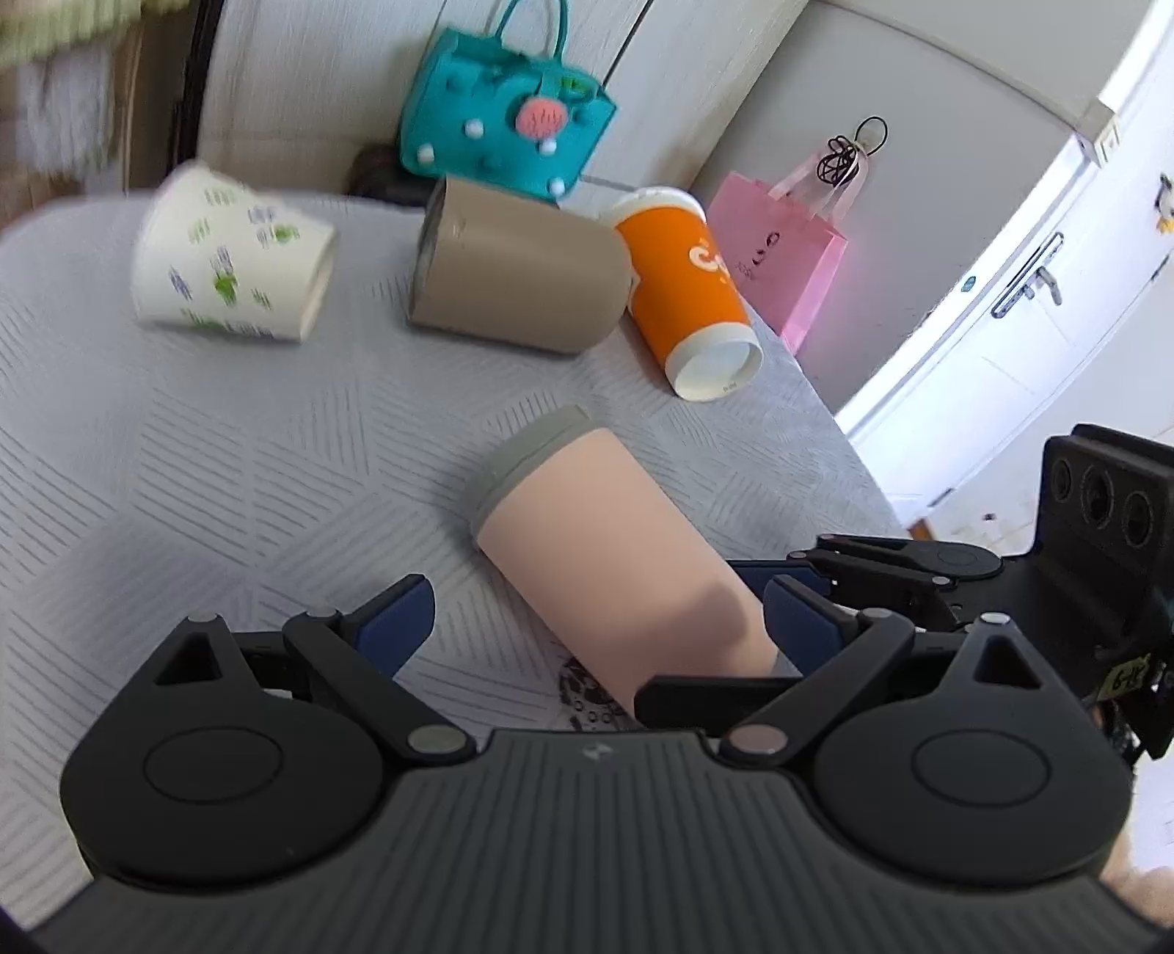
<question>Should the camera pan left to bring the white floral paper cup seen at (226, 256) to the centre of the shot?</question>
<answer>yes</answer>
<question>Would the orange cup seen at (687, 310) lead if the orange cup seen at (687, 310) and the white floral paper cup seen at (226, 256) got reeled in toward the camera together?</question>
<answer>no</answer>
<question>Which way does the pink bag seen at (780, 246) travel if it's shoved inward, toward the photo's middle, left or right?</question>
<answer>left</answer>
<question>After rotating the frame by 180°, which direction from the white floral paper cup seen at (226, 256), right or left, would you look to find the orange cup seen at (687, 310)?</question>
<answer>left</answer>
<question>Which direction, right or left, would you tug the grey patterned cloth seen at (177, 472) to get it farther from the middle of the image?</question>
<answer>left</answer>
